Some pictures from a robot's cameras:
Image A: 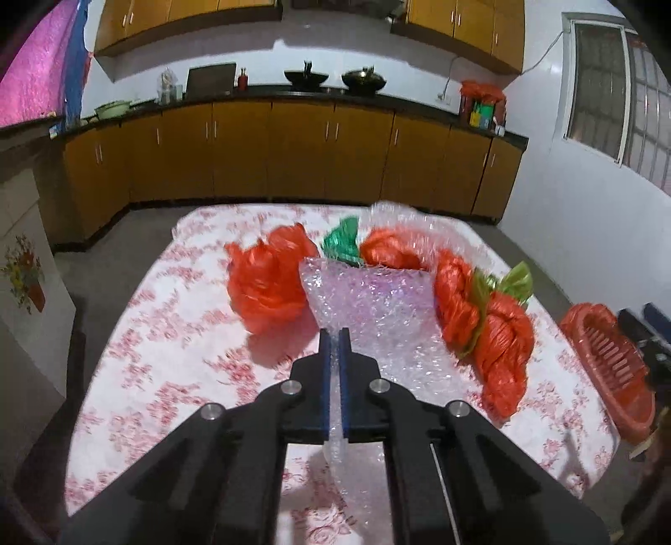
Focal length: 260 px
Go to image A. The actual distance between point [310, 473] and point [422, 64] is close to 2.5m.
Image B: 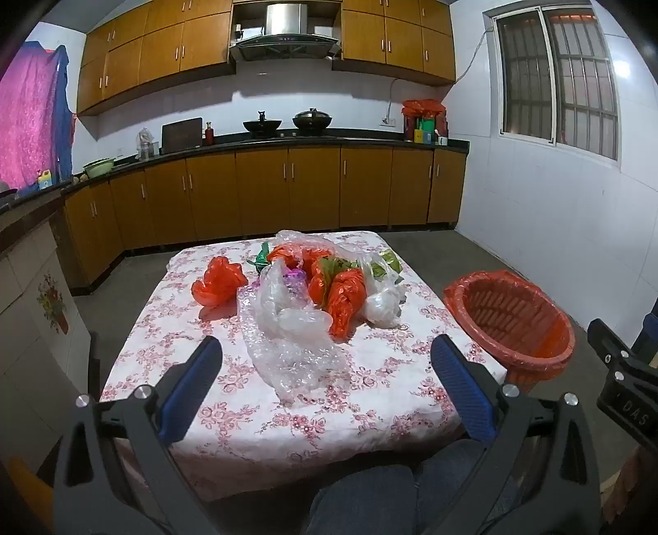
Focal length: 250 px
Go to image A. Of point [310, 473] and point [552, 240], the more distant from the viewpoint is point [552, 240].
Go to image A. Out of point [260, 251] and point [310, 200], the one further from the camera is point [310, 200].
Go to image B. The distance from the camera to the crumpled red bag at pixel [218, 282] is 0.4m.
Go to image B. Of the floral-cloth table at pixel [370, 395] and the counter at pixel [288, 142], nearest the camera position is the floral-cloth table.
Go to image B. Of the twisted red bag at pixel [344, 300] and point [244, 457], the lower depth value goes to point [244, 457].
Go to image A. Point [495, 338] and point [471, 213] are 2.0m apart.
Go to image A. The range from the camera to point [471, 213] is 1.8m.
